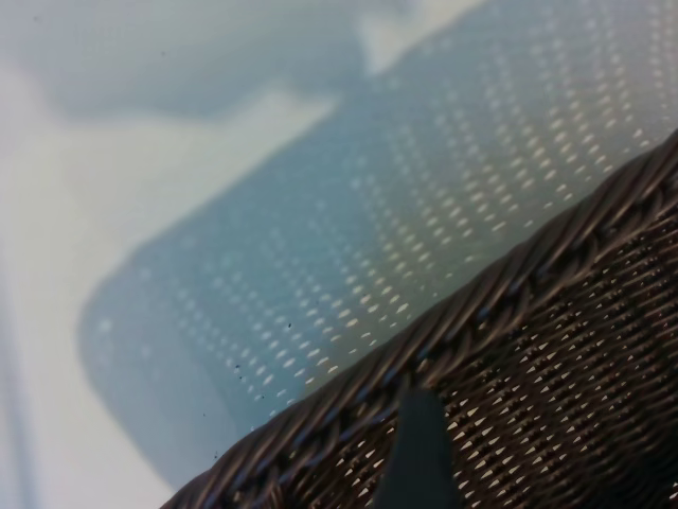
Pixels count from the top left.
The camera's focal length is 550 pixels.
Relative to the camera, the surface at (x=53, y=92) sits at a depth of 20.4cm.
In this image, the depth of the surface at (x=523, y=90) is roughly 23.1cm.
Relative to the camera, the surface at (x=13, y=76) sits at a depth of 20.1cm.
